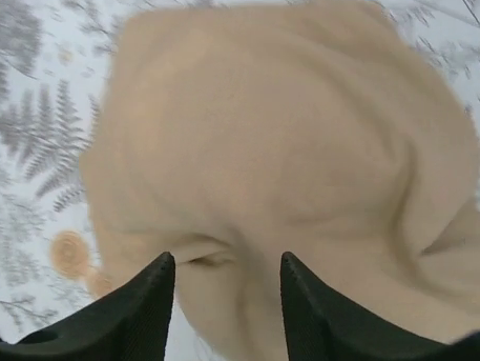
Operator: Is the gap between the fingertips and the fabric at (264, 129) smaller than 45 mm? True or false?
Robot: False
